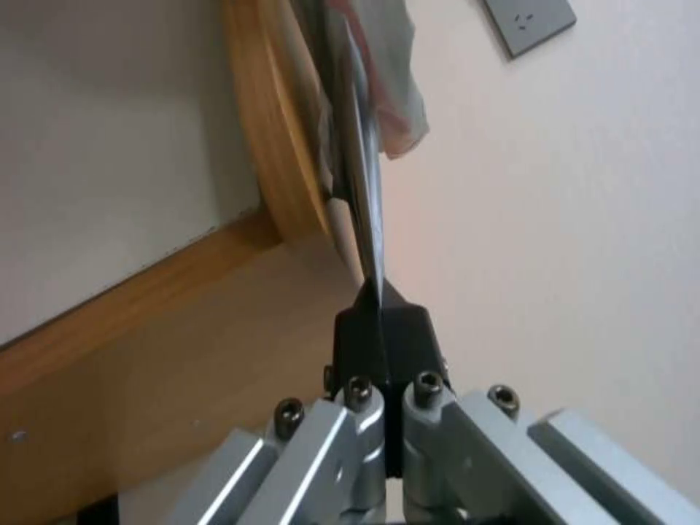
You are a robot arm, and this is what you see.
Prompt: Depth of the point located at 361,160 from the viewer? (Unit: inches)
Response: 4.4

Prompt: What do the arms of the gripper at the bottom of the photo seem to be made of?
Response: They seem to be made of silver-coloured metal.

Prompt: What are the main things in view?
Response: A metal gripper with black fingertips, a hanging piece of pale material with a reddish stripe, wooden boards, a pale wall and a grey wall socket.

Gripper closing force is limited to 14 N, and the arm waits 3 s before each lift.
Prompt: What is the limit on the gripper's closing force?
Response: 14 N

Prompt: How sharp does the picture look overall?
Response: It is rather soft and slightly blurry, without crisp fine detail.

